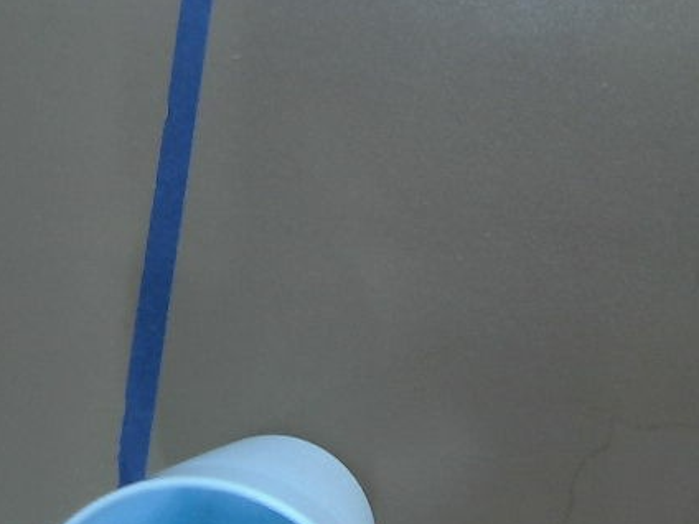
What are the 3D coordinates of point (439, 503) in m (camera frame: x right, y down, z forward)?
(0.026, 0.069, 0.224)

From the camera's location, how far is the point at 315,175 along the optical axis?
227 millimetres

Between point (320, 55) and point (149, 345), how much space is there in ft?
0.337

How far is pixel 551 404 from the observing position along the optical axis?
221 millimetres

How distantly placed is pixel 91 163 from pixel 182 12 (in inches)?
2.17

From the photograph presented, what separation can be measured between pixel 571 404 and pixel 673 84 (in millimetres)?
95

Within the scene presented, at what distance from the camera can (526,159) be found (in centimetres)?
22.1

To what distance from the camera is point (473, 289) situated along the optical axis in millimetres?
223

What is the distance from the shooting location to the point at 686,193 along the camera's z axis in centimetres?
21.8

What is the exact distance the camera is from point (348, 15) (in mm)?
226

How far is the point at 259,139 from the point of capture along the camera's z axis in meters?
0.229

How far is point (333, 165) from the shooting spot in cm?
22.7

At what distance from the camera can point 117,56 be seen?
0.763 feet

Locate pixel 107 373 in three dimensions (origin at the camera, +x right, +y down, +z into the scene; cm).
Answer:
(-7.5, 3.4, 23.3)

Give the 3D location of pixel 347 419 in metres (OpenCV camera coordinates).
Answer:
(-0.001, 0.046, 0.226)

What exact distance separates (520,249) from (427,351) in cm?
4.0

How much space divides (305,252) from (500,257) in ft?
0.186
